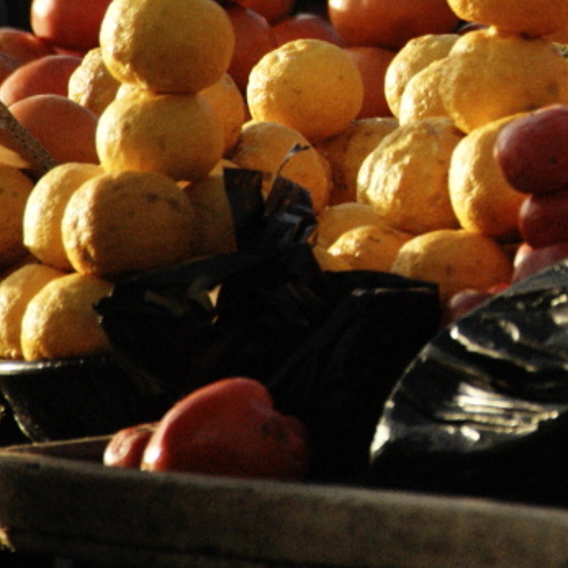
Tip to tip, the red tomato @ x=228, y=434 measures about 0.08 m.
